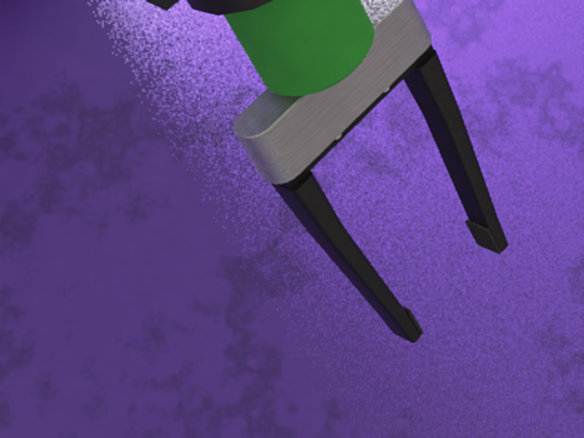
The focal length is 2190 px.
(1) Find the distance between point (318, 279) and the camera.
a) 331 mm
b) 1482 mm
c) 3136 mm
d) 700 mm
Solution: b
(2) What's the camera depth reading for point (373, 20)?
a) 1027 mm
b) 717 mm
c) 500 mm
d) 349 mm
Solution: a
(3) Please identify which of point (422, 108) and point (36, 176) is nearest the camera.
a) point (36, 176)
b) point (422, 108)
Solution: b
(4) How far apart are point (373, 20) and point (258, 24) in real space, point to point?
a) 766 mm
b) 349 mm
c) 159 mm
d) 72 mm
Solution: d
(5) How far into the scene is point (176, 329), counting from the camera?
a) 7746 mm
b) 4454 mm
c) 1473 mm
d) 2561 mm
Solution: c
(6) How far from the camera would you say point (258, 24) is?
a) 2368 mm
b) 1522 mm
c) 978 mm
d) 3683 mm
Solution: c
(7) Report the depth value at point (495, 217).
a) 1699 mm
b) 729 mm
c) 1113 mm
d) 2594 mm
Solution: c
